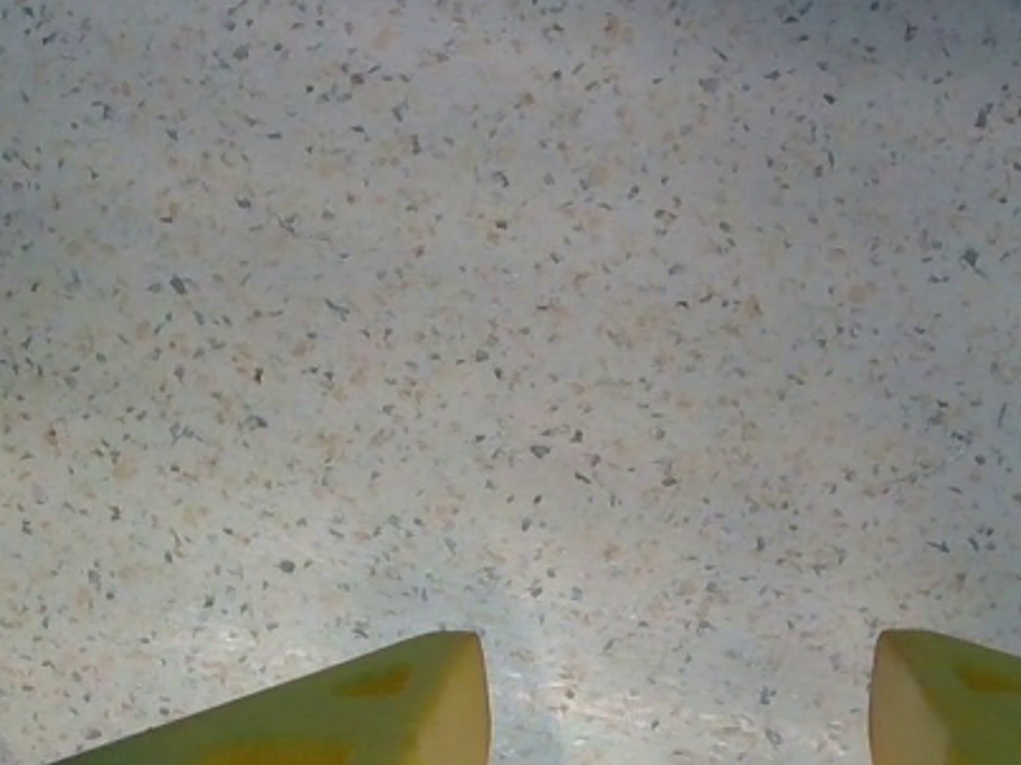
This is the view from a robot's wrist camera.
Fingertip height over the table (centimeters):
14.3
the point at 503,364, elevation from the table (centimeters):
0.0
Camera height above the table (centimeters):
23.2
